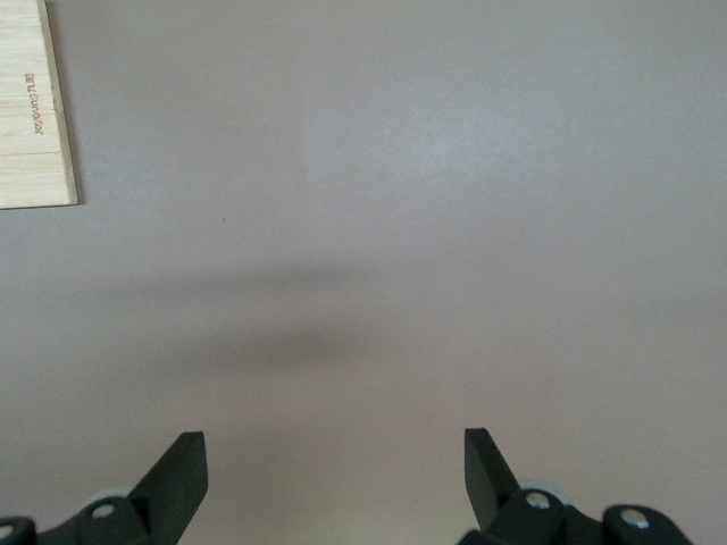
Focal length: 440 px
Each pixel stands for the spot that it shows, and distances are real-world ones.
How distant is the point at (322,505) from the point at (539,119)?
592 millimetres
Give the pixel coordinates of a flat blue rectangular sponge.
not in the image
